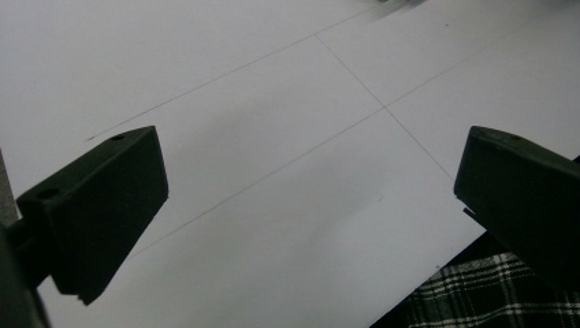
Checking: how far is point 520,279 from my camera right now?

roughly 6.6 inches

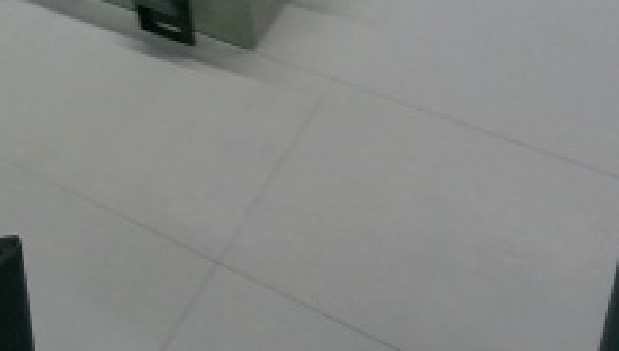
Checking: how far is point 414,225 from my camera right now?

roughly 8.3 inches

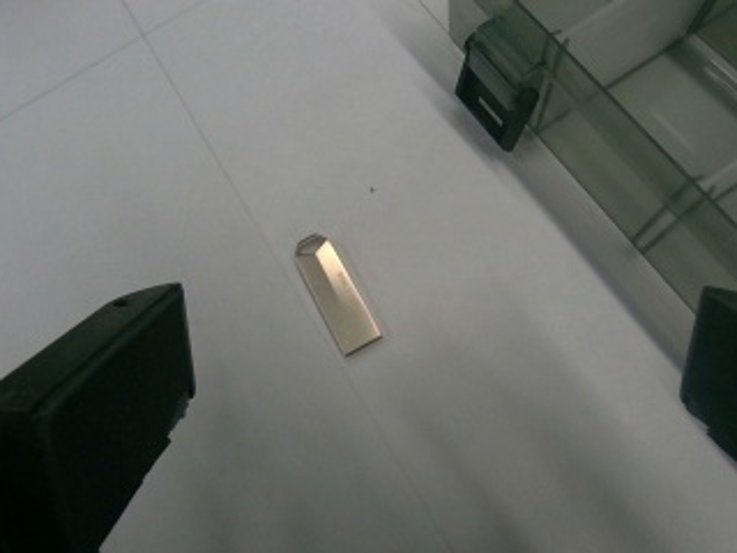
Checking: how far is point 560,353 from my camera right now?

roughly 5.4 inches

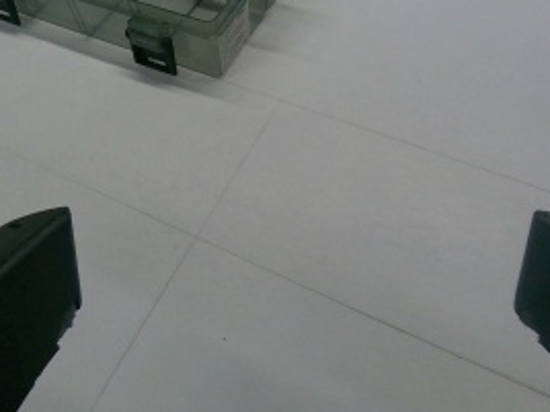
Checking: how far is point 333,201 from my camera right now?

roughly 8.6 inches

